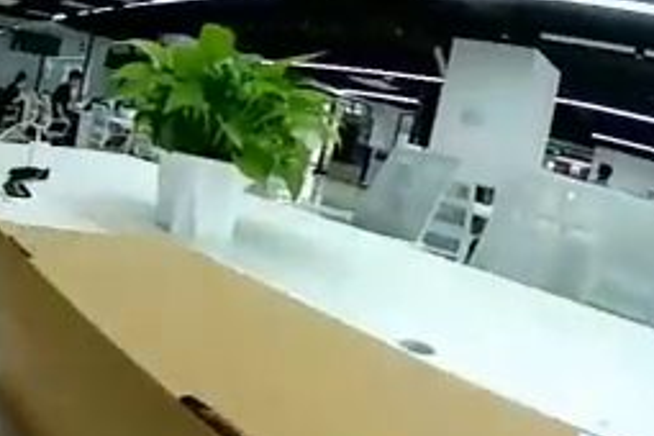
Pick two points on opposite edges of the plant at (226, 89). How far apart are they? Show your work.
Real span ≈ 16.7 cm
Edge pixels: (203, 155), (240, 54)
Span in pixels = √((240 - 203)² + (155 - 54)²) = 108 px
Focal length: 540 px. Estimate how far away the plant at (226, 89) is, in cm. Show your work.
Distance from the camera = focal length × real span / span in pixels = 540 × 16.7 / 108 = 83.5 cm
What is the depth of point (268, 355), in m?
0.200
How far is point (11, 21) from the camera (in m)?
4.659
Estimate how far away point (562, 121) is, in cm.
517.5
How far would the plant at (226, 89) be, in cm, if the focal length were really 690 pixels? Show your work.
Distance from the camera = focal length × real span / span in pixels = 690 × 16.7 / 108 = 106.7 cm
